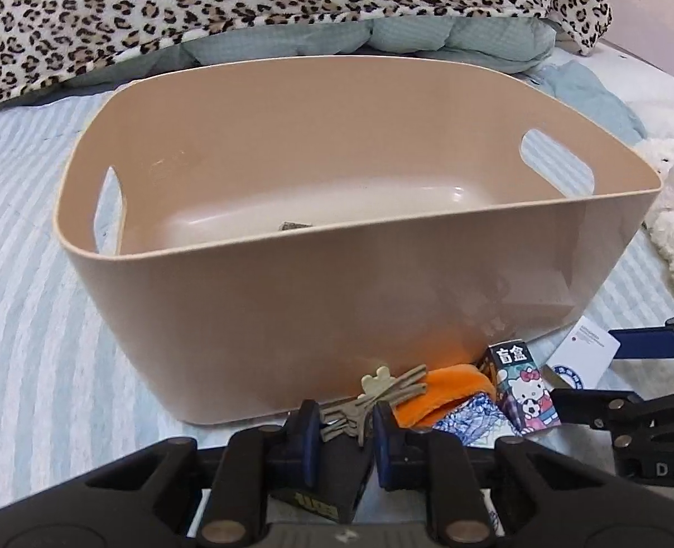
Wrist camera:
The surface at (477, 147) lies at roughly 0.33 meters from the camera.
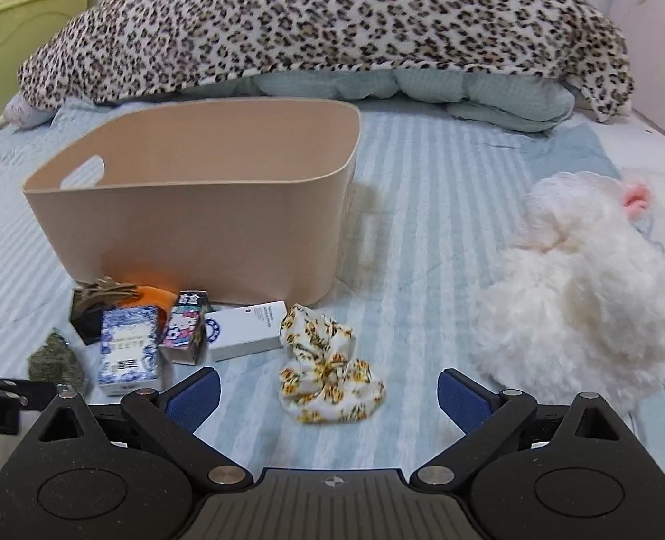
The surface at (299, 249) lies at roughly 0.23 meters from the camera.
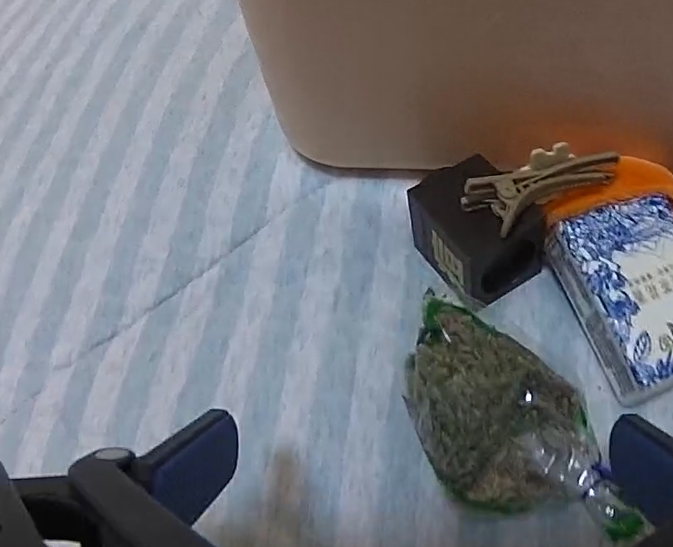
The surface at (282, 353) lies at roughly 0.21 meters from the camera.
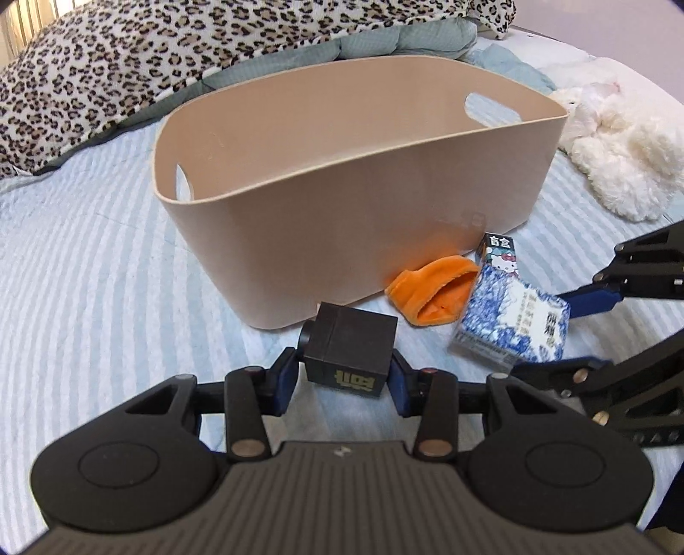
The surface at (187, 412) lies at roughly 0.07 meters from the camera.
